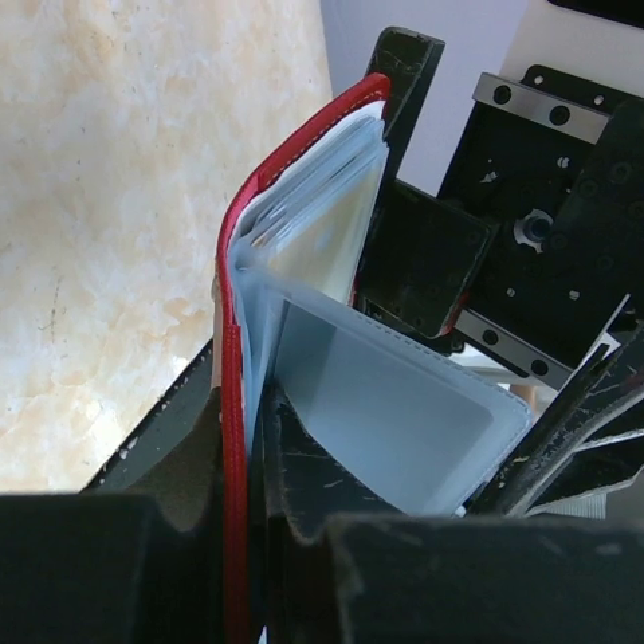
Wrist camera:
> Which way is the red cover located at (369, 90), left or right of the gripper jaws?
Right
